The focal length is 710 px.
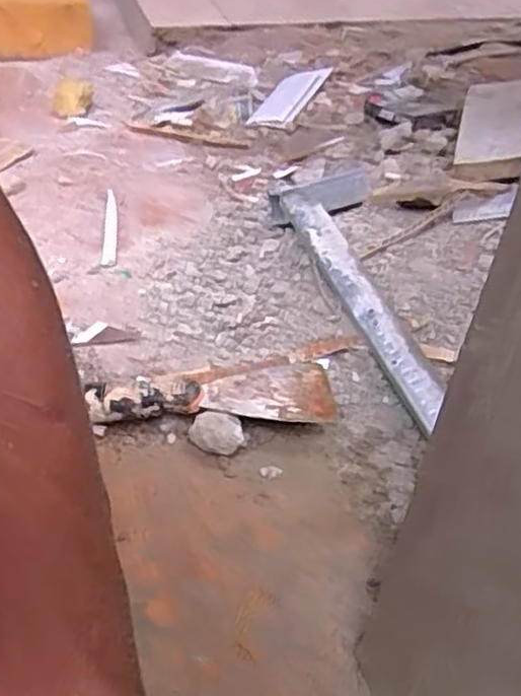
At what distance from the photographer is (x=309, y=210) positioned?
0.630 m

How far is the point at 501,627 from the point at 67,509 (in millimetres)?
158

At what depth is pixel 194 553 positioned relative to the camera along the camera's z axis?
1.405 ft

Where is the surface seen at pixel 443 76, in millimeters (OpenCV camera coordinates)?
(220, -325, 942)

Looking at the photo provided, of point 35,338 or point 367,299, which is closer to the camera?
point 35,338

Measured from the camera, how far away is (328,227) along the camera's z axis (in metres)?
0.623

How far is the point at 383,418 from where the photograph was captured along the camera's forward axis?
516 millimetres

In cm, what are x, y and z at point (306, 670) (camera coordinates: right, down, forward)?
(2.4, 17.7, 37.3)

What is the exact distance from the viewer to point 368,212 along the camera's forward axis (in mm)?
685

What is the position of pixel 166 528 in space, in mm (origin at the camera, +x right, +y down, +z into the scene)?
(-61, 117, 442)

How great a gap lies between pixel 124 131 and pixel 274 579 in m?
0.643

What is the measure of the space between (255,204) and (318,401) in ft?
1.033

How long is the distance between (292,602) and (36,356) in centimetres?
26.5

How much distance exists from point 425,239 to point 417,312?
0.318ft

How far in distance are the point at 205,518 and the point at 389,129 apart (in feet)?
1.765

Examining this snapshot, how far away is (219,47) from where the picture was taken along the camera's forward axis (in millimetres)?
1079

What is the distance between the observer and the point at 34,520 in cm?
19.3

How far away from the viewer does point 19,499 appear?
19.2 centimetres

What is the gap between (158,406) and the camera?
19.51 inches
